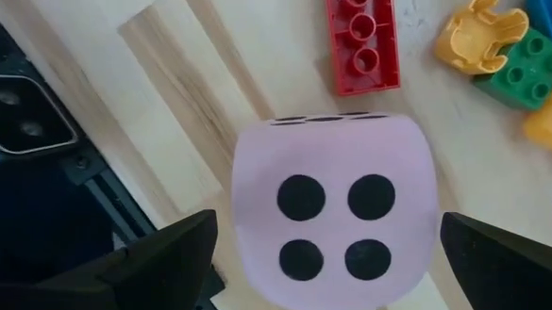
What's the distance from my viewpoint to the pink die? A rough figure will do. Reply in plain English. Maybe 10 centimetres.
